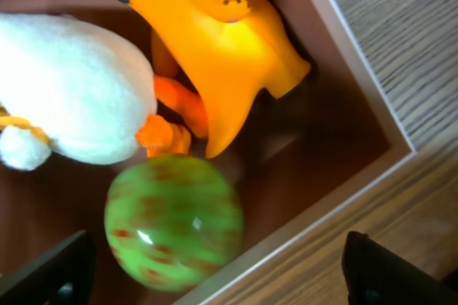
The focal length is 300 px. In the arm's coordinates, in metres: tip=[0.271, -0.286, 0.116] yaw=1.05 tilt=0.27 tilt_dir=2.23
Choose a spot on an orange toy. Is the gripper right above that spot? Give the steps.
Orange toy: pixel (213, 19)
Going straight down, the gripper lands at: (203, 154)
Error right in the image ≈ 0.002 m
Error up in the image ≈ 0.077 m
Image right, in the arm's axes = (cos(yaw), sin(yaw)) = (cos(1.05), sin(1.05)) = (0.498, 0.867)
Image up, in the arm's axes = (-sin(yaw), cos(yaw)) = (-0.867, 0.498)
Move = error right × image right + error up × image up = 0.002 × (0.498, 0.867) + 0.077 × (-0.867, 0.498) = (-0.066, 0.040) m
Goal = tip + move = (0.271, -0.286) + (-0.066, 0.040) = (0.205, -0.246) m
Distance to move = √((-0.066)² + 0.040²) = 0.077 m
Lined up (within 0.02 m)? 0.077 ≥ 0.02, so no
